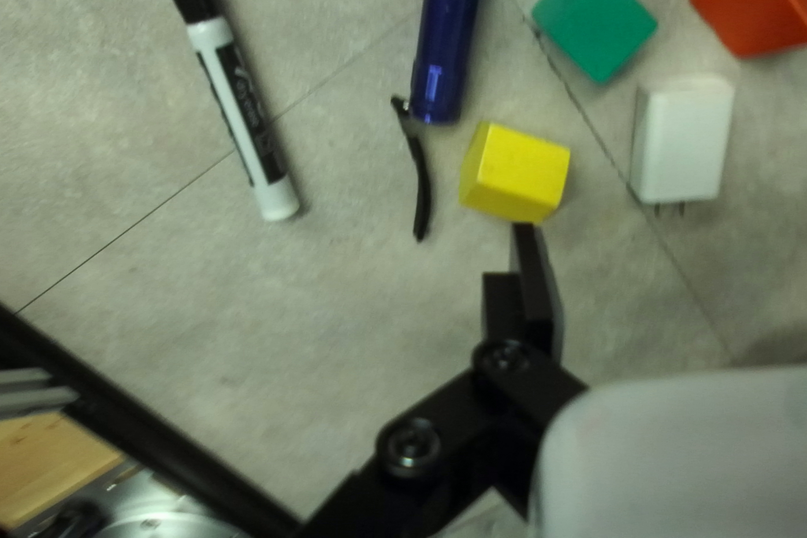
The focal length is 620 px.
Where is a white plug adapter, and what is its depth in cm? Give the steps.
Position in the image: (683, 140)
Opposite edges: (673, 202), (687, 76)
Span in the image = √((687 − 673)² + (202 − 76)²) = 127 px
True span ≈ 5.9 cm
Depth = focal length × true span / span in the image = 620 × 5.9 / 127 = 28.8 cm
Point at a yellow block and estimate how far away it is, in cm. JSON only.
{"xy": [513, 173], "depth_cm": 27.2}
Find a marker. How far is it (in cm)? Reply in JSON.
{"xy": [240, 117], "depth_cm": 26.9}
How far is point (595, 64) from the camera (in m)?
0.25
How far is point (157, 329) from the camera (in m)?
0.34
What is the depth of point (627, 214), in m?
0.33
